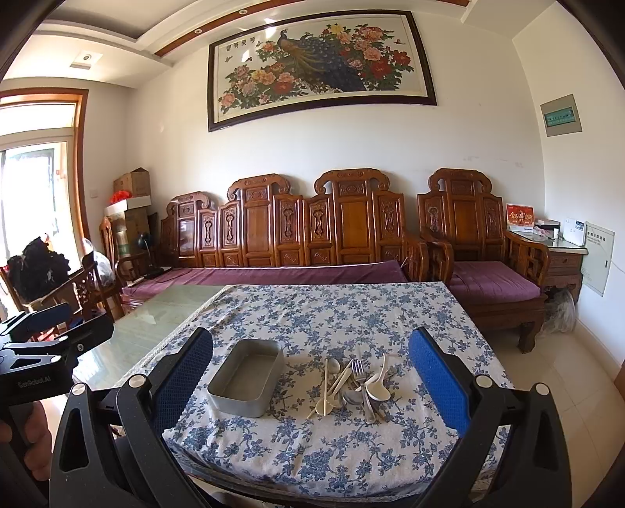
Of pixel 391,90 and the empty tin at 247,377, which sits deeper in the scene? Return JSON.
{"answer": "pixel 391,90"}
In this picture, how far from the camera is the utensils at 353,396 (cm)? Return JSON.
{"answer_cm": 43}
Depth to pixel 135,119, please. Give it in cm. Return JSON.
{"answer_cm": 180}
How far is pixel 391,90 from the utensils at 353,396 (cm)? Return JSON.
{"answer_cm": 185}
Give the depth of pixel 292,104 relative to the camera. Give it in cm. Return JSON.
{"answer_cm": 153}
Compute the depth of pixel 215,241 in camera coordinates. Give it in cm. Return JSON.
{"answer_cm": 187}
